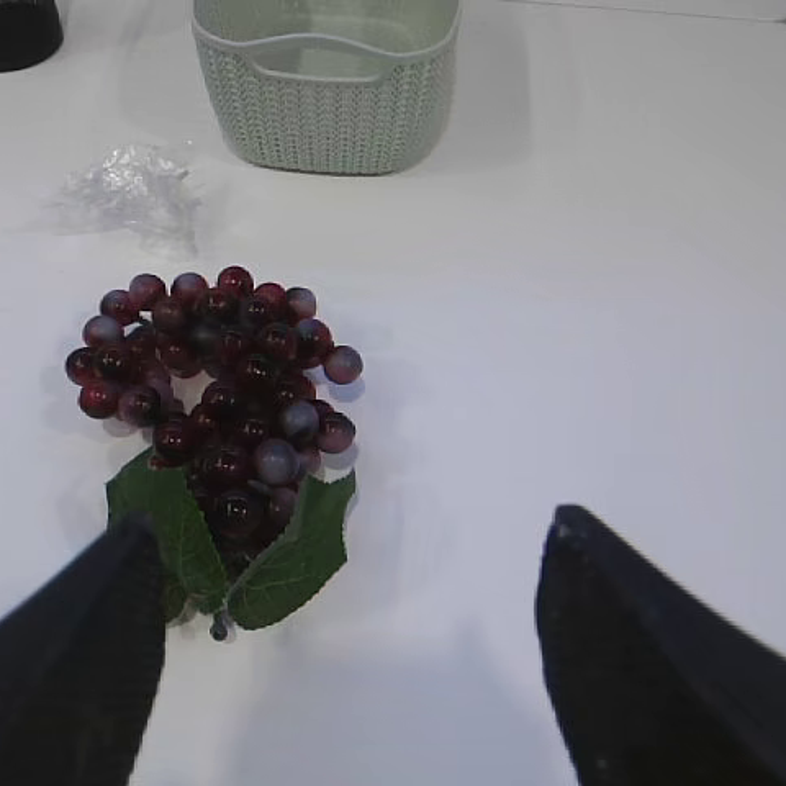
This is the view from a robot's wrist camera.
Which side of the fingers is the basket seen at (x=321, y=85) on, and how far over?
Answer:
0.7 cm left
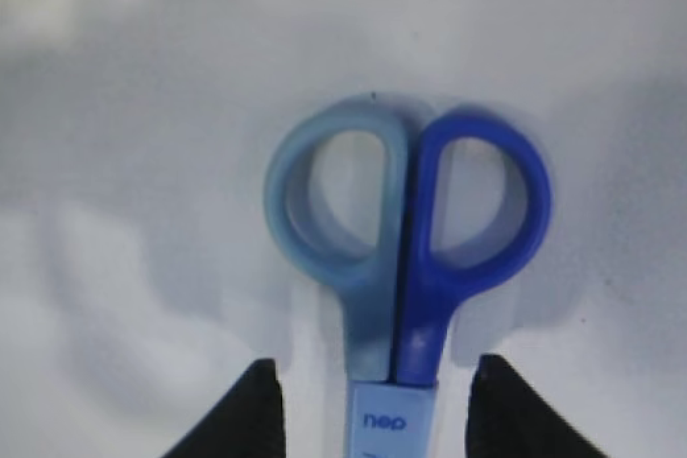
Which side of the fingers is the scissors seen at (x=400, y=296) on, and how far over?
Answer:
0.6 cm right
